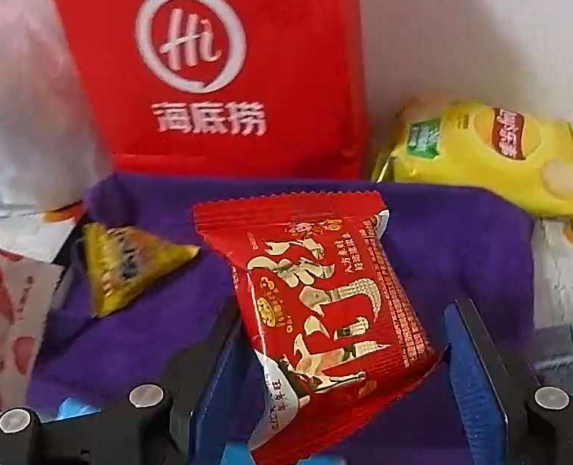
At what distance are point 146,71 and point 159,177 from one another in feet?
0.316

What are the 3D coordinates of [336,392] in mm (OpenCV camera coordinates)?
(10, 36, 99)

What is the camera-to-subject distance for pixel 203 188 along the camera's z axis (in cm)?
37.7

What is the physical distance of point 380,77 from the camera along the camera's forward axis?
0.409 meters

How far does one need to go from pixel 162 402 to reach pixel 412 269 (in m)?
0.262

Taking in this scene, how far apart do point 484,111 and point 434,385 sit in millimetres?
243

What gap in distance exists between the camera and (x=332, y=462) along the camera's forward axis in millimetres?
189

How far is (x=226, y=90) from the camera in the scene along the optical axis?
31.9 cm

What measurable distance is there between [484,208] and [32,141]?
38.6 cm

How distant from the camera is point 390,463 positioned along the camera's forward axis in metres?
0.201

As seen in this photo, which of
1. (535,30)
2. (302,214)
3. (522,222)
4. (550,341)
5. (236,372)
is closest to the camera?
(236,372)

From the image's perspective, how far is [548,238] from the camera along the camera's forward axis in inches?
12.68

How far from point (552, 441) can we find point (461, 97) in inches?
15.63

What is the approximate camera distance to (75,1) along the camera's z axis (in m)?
0.287

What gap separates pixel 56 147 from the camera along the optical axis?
387 millimetres

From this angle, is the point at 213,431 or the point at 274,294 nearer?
the point at 213,431

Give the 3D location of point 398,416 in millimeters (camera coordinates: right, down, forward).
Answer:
(61, 106, 244)

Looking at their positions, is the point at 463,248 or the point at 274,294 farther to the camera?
the point at 463,248

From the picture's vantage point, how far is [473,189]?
32.3 cm

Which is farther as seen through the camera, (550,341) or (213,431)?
(550,341)

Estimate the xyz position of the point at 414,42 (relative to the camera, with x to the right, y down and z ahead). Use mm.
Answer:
(113, -171, 378)

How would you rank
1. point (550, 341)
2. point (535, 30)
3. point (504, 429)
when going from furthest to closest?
point (535, 30)
point (550, 341)
point (504, 429)

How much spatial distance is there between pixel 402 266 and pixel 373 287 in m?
0.218
